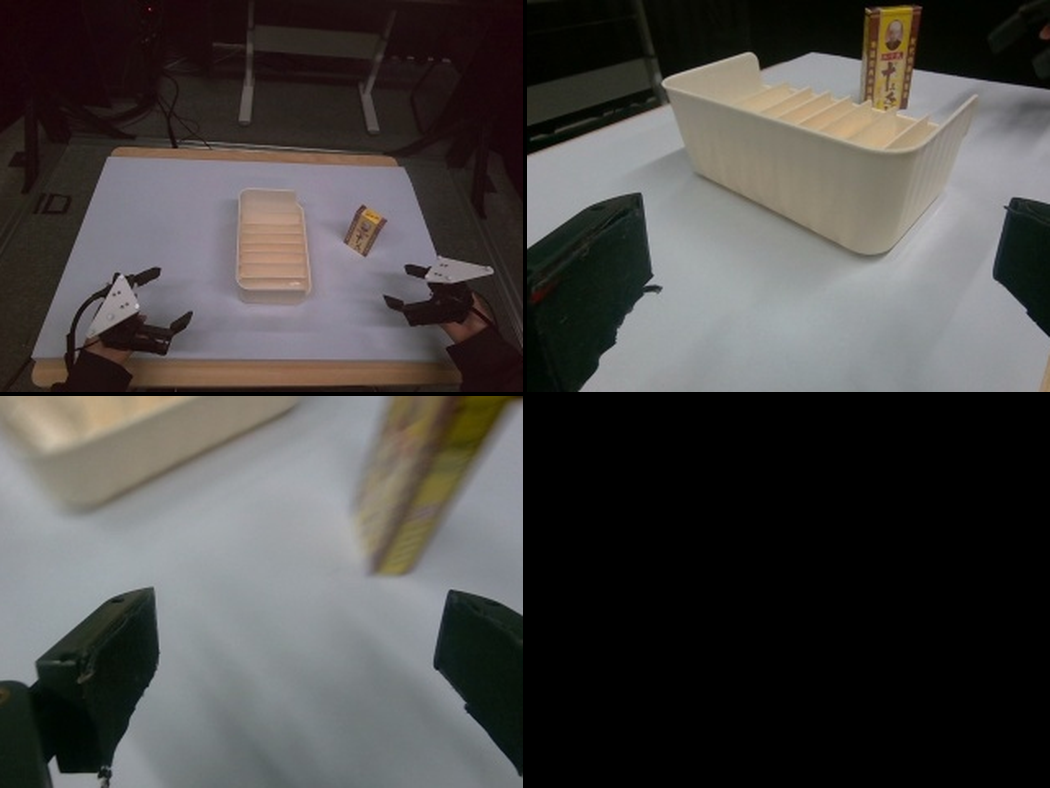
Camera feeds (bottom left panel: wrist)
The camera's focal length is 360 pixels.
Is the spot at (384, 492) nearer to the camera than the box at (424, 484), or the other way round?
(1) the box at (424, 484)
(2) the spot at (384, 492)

1

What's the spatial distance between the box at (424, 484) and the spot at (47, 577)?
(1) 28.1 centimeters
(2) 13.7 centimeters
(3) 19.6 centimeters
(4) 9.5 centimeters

3

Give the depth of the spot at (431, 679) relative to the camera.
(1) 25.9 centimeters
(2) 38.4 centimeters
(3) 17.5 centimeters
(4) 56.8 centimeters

3

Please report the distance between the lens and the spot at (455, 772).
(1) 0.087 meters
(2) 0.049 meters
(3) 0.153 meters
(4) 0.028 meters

3

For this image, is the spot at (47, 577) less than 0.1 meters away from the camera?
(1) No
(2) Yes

1

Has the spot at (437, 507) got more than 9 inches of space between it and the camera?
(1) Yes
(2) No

2

